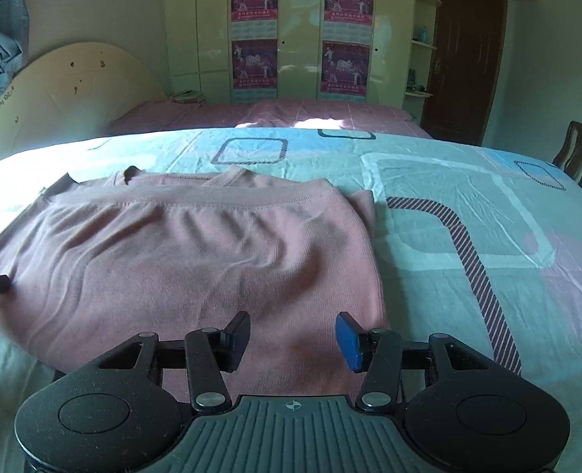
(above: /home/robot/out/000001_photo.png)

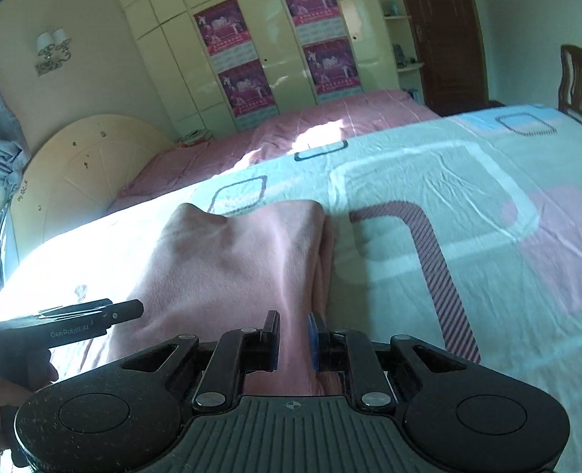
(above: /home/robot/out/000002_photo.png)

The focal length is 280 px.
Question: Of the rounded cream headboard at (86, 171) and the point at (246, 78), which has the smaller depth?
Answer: the rounded cream headboard at (86, 171)

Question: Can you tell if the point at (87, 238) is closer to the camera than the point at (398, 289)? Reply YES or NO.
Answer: NO

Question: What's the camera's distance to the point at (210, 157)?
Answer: around 5.6 ft

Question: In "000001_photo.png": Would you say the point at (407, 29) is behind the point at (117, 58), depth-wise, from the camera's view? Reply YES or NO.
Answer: YES

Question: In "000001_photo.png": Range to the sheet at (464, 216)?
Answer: around 0.9 ft

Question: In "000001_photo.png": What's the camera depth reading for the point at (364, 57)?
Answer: around 6.3 ft

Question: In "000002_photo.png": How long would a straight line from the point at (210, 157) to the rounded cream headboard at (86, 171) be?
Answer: around 2.7 ft

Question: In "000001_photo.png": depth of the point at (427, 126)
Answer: around 8.6 ft

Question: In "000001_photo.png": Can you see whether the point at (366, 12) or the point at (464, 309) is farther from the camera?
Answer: the point at (366, 12)

